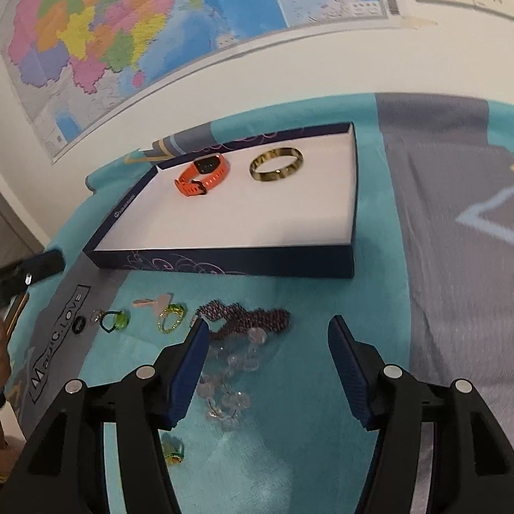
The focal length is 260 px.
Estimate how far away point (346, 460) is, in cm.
8.9
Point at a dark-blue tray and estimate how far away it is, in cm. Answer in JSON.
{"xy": [223, 260], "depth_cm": 17.7}
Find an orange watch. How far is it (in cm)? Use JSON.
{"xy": [219, 172], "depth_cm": 28.5}
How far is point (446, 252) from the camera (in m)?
0.141
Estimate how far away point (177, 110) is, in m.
0.373
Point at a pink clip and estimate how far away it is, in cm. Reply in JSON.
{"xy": [155, 304], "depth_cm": 19.8}
